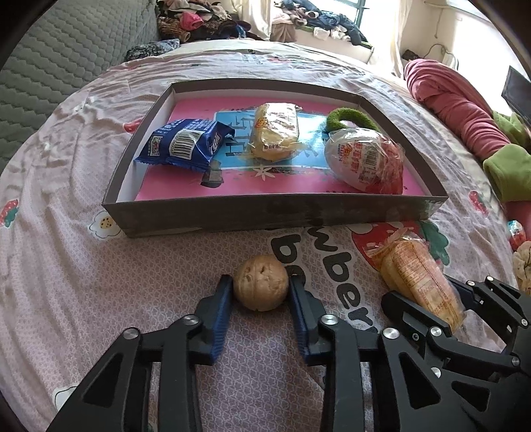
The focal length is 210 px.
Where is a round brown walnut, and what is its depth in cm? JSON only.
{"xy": [261, 287], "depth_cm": 10.5}
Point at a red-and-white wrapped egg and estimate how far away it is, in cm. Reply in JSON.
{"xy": [365, 160], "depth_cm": 13.6}
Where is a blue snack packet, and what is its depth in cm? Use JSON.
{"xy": [186, 146], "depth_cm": 14.4}
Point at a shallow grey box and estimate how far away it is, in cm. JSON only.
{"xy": [265, 213], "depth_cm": 13.0}
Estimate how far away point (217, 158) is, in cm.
17.4
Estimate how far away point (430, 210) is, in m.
0.155
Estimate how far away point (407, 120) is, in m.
0.324
